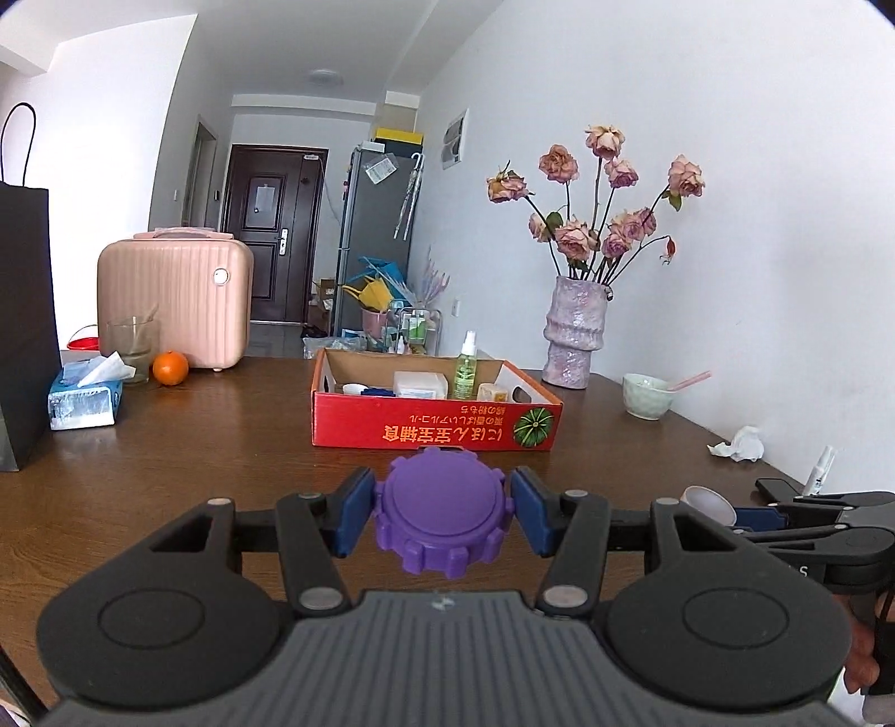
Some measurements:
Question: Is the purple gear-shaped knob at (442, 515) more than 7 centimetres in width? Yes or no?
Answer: no

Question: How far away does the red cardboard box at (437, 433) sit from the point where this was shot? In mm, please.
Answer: 518 millimetres

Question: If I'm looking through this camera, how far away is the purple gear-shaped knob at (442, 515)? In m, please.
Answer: 0.125 metres

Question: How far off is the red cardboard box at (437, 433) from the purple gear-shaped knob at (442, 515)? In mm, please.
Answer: 394 millimetres

